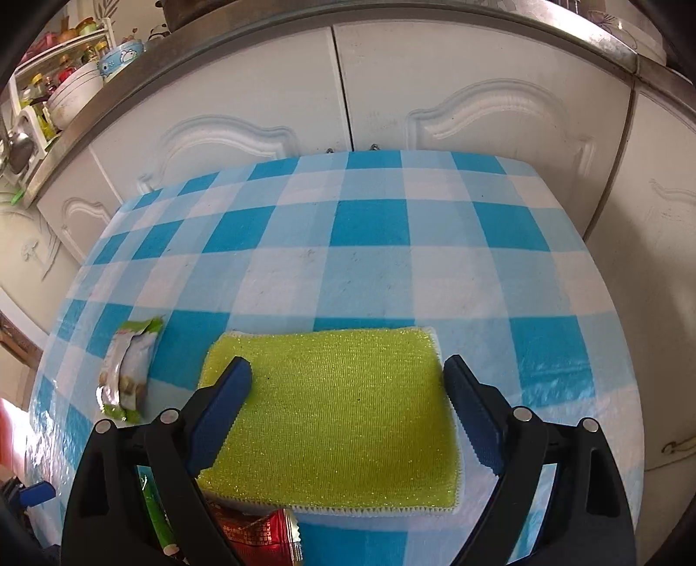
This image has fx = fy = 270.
<question>In this picture, how far from the camera is point 373,328? Roughly is fine.</question>
<answer>About 5 in.</answer>
<question>How far is point 435,155 away from point 559,397? Roughly is fine.</question>
<answer>About 10 in.</answer>
<question>Estimate how far from the lens point 146,374 is. Roughly is fine.</question>
<answer>About 5 in.</answer>
<question>closer one? point 364,330 / point 284,264</question>
<answer>Point 364,330.</answer>
<question>I want to know how far point 431,85 is from the camera. Roughly is fine.</question>
<answer>About 8 in.</answer>
